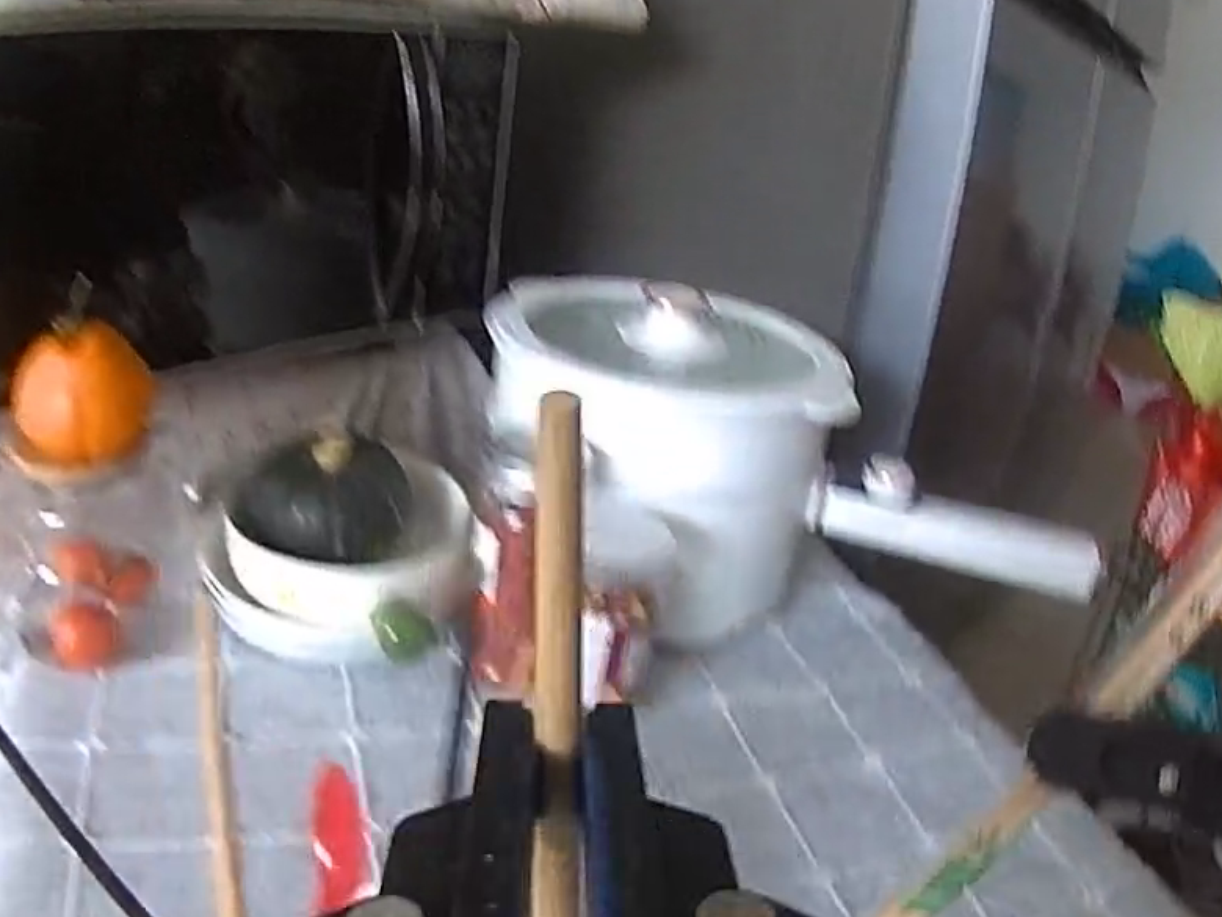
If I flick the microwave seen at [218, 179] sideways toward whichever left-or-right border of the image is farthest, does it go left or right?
Right.
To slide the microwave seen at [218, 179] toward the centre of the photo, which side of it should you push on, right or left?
Left.
